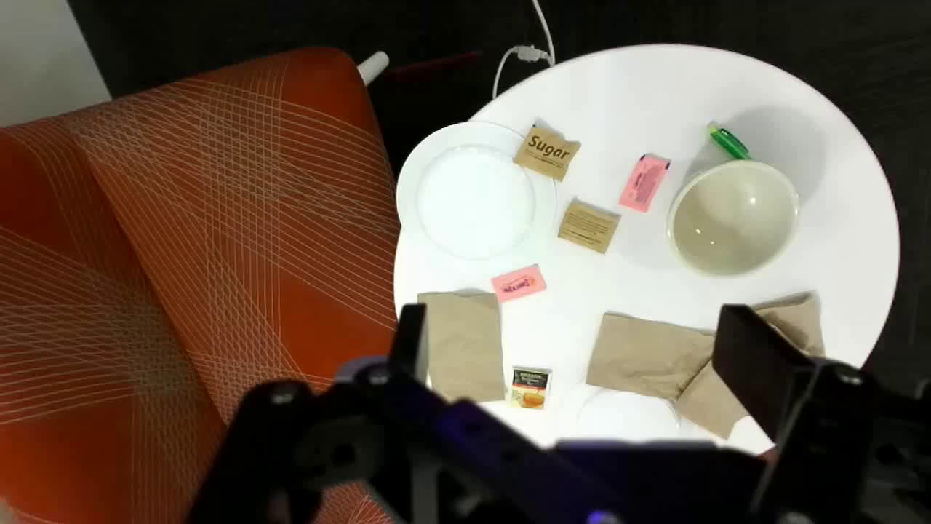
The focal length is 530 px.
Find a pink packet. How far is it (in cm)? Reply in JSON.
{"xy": [644, 182], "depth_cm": 60.4}
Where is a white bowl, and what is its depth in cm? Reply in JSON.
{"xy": [734, 218], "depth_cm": 61.2}
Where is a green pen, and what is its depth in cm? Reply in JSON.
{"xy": [730, 141], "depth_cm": 57.3}
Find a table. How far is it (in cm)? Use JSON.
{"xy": [846, 292], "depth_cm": 64.8}
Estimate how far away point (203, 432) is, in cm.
104.6
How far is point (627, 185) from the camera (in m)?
0.607
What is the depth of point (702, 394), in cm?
71.3
